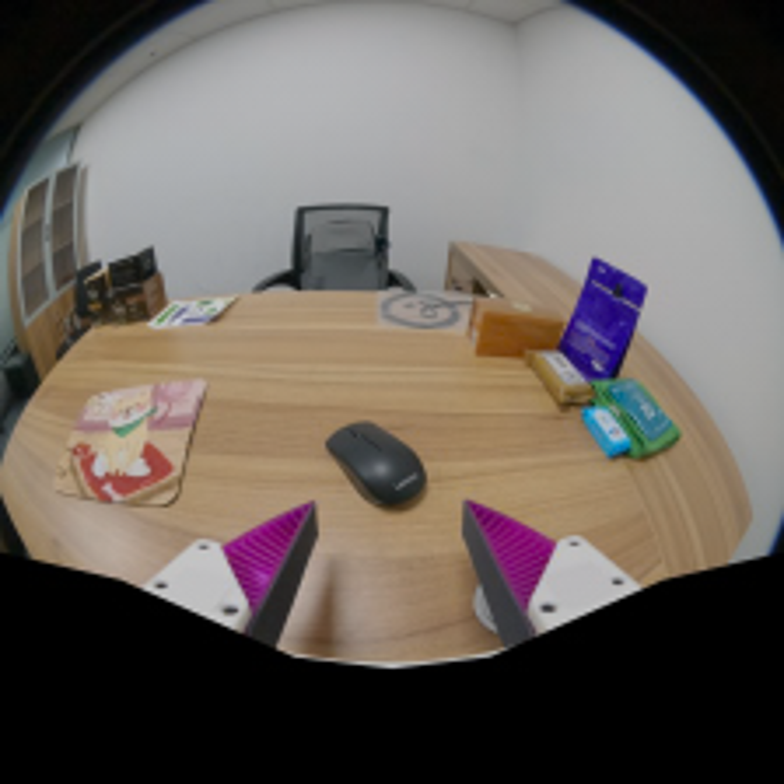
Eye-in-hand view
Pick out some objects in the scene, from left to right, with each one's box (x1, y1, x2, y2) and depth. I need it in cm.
- colorful paper booklet: [147, 298, 234, 329]; 56.1 cm
- black office chair: [252, 203, 416, 290]; 113.1 cm
- black computer mouse: [326, 420, 427, 508]; 25.9 cm
- brown snack package: [525, 350, 595, 406]; 38.0 cm
- purple pouch: [560, 259, 648, 382]; 42.3 cm
- blue small packet: [581, 406, 630, 458]; 34.0 cm
- green tissue pack: [592, 378, 679, 458]; 31.7 cm

